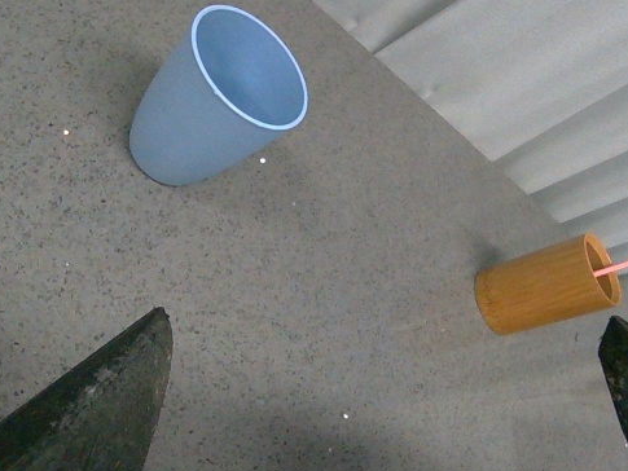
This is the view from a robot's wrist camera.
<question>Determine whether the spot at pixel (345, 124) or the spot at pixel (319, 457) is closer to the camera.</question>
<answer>the spot at pixel (319, 457)</answer>
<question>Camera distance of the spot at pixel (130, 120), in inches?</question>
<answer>13.8 in</answer>
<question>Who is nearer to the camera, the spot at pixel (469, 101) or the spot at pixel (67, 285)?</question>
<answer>the spot at pixel (67, 285)</answer>
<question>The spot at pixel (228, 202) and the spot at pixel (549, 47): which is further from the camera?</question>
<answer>the spot at pixel (549, 47)</answer>
